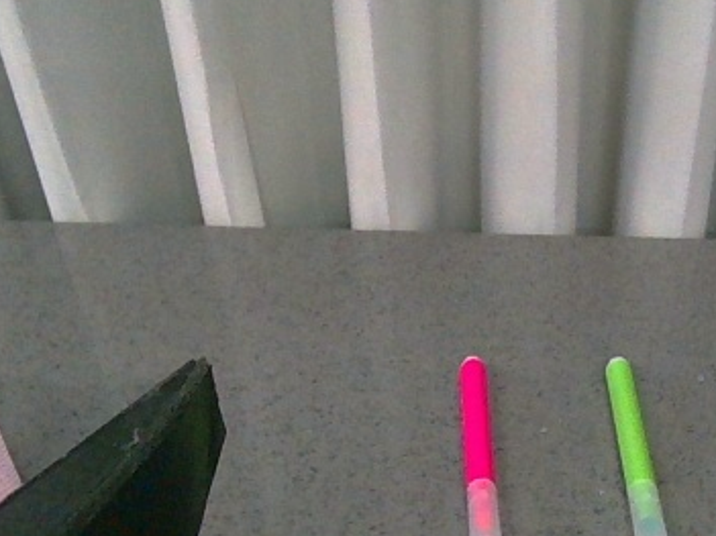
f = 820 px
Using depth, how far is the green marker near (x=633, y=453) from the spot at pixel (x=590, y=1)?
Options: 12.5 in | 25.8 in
12.5 in
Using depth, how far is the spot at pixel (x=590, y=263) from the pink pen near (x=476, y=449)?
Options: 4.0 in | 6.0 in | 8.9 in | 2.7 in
8.9 in
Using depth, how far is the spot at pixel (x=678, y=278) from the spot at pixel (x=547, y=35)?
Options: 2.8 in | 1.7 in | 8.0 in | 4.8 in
8.0 in
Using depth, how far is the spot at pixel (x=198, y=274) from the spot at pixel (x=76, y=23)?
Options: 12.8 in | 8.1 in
8.1 in
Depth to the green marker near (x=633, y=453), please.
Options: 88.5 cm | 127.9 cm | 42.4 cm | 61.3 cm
42.4 cm
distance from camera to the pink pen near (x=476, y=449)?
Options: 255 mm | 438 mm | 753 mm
438 mm
